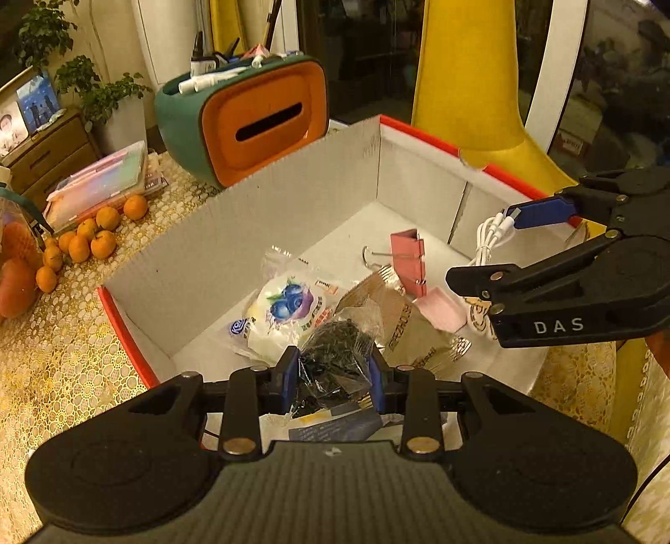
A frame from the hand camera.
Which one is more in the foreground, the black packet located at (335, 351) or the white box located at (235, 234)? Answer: The black packet
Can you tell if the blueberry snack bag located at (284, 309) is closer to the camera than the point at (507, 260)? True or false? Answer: True
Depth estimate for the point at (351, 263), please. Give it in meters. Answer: About 0.298m
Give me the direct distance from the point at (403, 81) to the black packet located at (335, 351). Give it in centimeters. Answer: About 247.9cm
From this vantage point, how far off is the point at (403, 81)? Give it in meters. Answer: About 2.002m
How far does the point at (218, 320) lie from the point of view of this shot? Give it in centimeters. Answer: About 26.2cm
